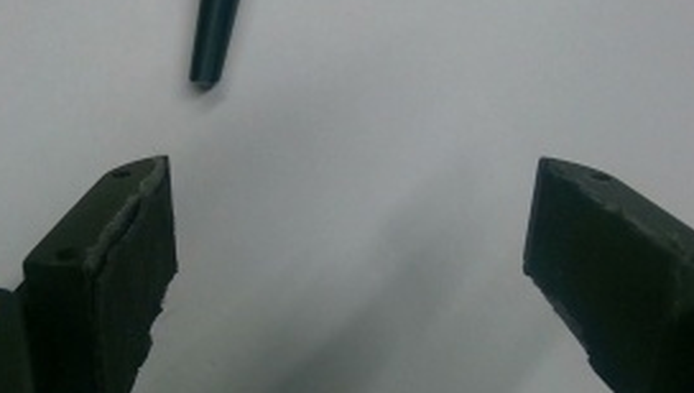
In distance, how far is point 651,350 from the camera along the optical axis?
2.95 inches

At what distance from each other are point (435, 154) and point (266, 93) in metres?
0.053

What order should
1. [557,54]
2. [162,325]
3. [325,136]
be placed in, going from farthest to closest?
[557,54] > [325,136] > [162,325]

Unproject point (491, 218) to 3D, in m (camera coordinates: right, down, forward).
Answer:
(0.040, 0.006, 0.160)

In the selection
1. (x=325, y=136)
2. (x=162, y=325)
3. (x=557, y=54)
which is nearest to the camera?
(x=162, y=325)

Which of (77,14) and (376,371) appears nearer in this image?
(376,371)

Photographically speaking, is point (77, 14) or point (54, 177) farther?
point (77, 14)

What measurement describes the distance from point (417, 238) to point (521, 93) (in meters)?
0.063

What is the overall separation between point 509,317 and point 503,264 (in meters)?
0.014

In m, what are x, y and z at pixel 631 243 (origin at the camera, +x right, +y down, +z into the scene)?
(0.038, 0.006, 0.079)

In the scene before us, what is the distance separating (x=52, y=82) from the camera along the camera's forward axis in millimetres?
156

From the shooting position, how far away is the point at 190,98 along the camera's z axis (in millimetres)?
161

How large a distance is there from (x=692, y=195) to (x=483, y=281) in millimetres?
75

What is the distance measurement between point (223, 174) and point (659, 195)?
0.129 metres

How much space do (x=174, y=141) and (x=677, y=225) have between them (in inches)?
4.80

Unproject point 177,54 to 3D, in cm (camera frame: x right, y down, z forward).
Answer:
(-5.3, -4.4, 16.6)

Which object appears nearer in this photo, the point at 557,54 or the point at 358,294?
the point at 358,294

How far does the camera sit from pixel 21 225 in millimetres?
139

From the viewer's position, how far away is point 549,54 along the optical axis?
0.616ft

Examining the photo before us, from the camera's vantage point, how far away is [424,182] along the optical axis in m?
0.161

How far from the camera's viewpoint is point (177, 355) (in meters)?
0.133

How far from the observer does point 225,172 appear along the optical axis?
0.153m

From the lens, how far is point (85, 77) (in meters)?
0.158
